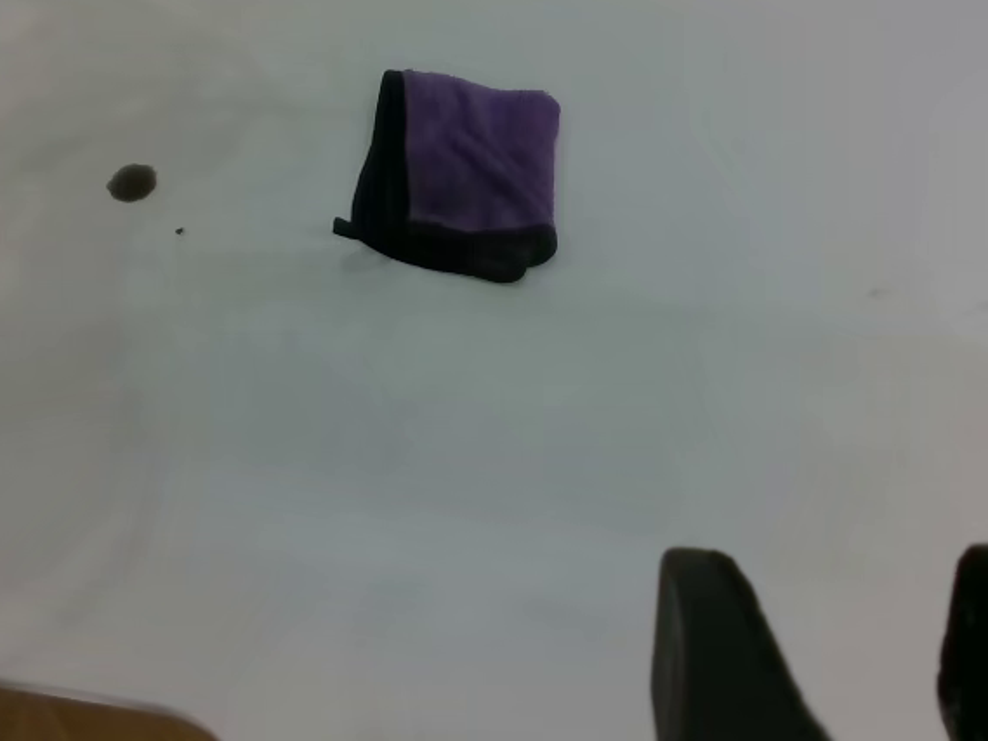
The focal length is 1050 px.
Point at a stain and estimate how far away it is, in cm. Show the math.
Position in the image: (132, 184)
Endpoints: (117, 198), (149, 166)
Span in the image = sqrt((149 - 117)^2 + (198 - 166)^2) = 45 px
Actual span ≈ 2.6 cm
Distance = focal length * actual span / span in the image = 1050 * 2.6 / 45 = 60.7 cm
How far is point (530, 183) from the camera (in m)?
0.584
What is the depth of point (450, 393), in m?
0.529
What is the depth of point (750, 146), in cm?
61.2
